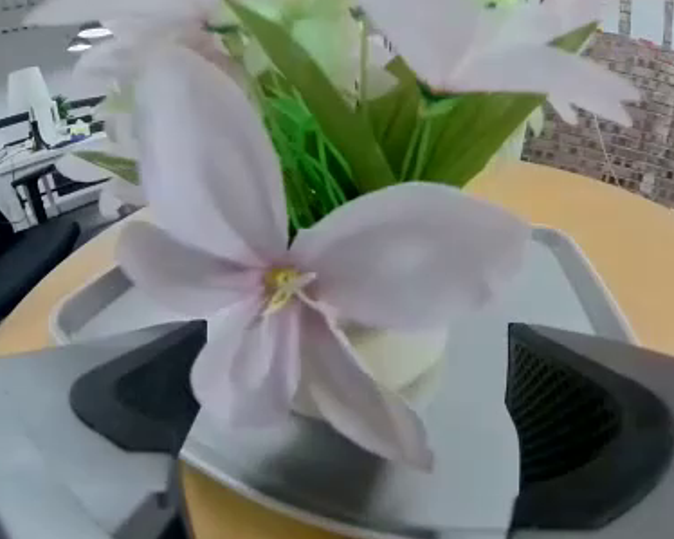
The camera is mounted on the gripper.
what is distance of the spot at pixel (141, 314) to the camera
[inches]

7.7

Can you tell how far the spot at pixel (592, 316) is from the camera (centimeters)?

16.9

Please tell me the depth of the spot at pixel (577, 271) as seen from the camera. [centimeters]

19.9

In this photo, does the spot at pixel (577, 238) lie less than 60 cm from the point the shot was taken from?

Yes.

